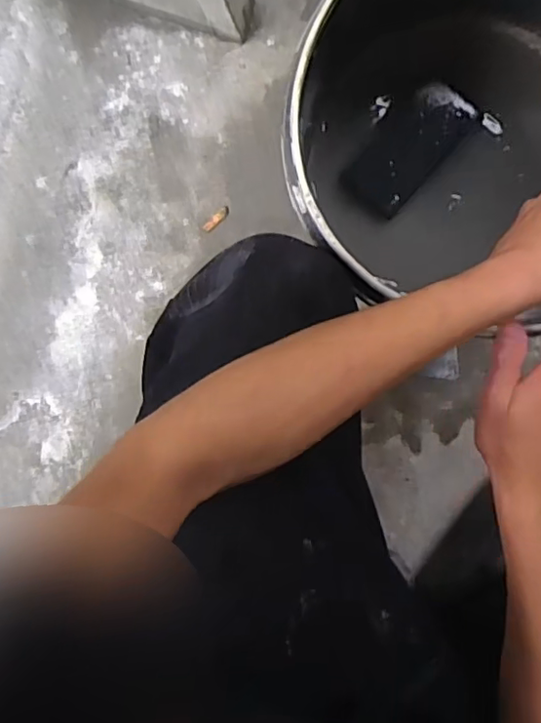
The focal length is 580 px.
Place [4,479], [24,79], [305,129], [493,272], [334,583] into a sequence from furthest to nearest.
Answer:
[4,479]
[24,79]
[305,129]
[334,583]
[493,272]

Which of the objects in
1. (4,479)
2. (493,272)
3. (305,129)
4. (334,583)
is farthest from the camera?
(4,479)

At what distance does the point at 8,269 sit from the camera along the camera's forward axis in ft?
2.673

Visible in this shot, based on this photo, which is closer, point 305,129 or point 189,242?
point 305,129

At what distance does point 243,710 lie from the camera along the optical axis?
42.2 cm

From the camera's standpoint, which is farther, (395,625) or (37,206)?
(37,206)

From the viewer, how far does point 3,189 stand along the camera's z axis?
78.9 centimetres

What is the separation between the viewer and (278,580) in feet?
1.417

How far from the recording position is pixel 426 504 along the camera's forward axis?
0.808 meters

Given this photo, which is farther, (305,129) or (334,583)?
(305,129)

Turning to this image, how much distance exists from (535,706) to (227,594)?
224 millimetres

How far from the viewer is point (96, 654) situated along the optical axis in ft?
1.198

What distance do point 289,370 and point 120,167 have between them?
550mm

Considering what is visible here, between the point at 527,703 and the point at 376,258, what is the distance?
402 mm

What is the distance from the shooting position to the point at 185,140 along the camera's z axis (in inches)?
29.86

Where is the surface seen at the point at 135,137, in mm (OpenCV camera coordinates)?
(-181, -299, 764)

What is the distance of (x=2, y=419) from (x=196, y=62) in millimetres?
573

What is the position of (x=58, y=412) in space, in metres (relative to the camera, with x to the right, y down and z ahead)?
(-0.310, 0.074, 0.849)

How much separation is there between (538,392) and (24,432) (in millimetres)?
721

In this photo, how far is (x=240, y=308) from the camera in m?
0.396

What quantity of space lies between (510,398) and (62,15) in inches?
28.47

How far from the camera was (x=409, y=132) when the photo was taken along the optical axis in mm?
575

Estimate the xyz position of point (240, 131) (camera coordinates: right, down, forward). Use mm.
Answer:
(-39, -300, 751)
